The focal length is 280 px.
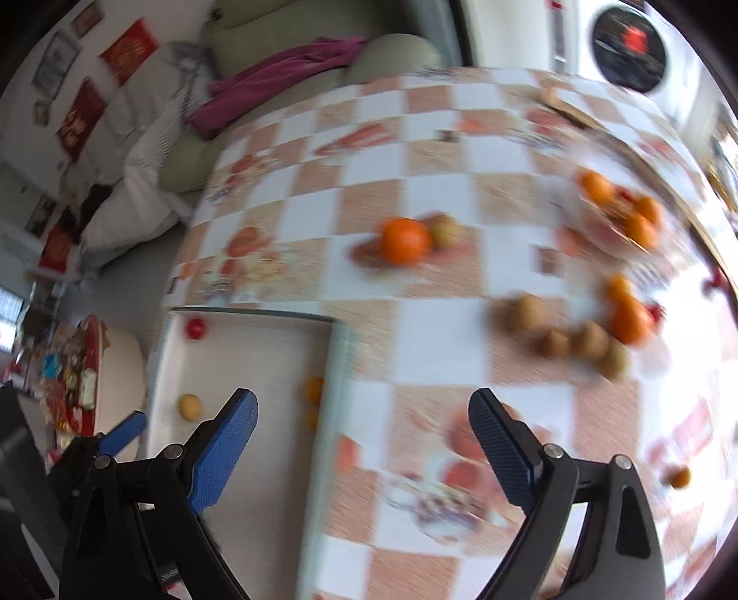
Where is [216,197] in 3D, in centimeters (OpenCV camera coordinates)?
(-21.5, -17.4, 35.5)

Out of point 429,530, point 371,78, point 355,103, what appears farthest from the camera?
point 371,78

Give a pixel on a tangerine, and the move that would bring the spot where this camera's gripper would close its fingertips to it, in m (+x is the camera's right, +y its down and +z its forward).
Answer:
(404,241), offset (0.029, -0.088, 0.064)

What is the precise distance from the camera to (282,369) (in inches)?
8.70

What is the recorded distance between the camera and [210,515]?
7.58 inches

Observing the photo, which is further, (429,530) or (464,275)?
(464,275)

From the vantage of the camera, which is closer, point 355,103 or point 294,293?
point 294,293

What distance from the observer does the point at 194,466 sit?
63 millimetres

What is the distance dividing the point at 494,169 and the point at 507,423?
9.31 inches

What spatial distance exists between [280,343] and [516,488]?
0.203 m

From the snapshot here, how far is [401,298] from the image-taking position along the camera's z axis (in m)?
0.211

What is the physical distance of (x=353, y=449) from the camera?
18.5 cm

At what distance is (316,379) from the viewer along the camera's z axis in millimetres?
193

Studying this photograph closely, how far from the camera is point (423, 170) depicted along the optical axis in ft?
0.806

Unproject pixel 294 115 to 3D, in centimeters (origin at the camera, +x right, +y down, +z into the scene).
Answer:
(-10.6, -31.4, 35.7)

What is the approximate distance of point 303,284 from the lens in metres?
0.245

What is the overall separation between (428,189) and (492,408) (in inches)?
8.16

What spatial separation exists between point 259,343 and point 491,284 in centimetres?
19.5
